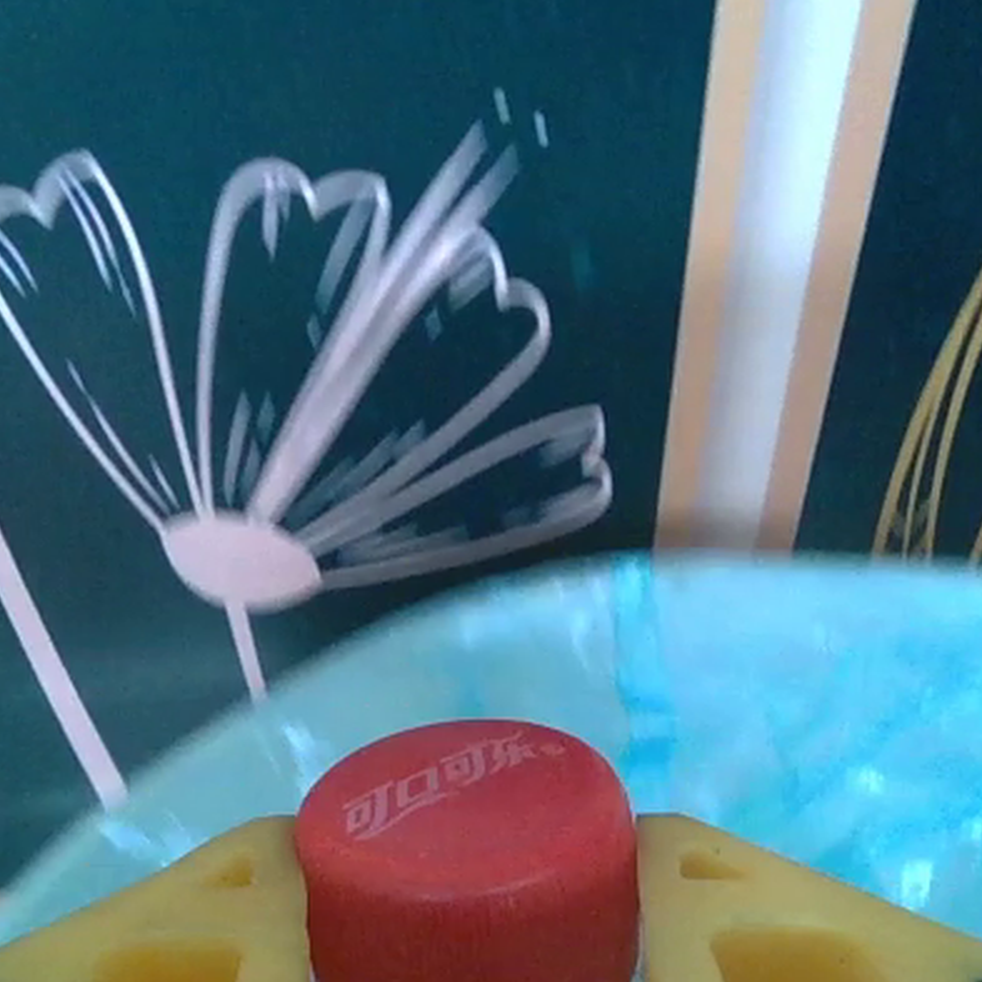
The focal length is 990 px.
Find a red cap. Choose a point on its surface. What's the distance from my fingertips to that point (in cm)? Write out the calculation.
Where the fingertips would meet: at (470, 882), depth: about 9.3 cm
Red cap: at (468, 850), depth: about 7.4 cm
Ahead = object depth - fingertip depth = 7.4 - 9.3 = -1.9 cm
Right of the fingertips: about -0.1 cm
Down from the fingertips: about -1.0 cm
Straight-line distance = sqrt(ahead^2 + right^2 + down^2) = sqrt((-1.9)^2 + (-0.1)^2 + (-1.0)^2) = 2.1 cm
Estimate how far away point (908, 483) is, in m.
0.280
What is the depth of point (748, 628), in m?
0.176
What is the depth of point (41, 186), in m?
0.204
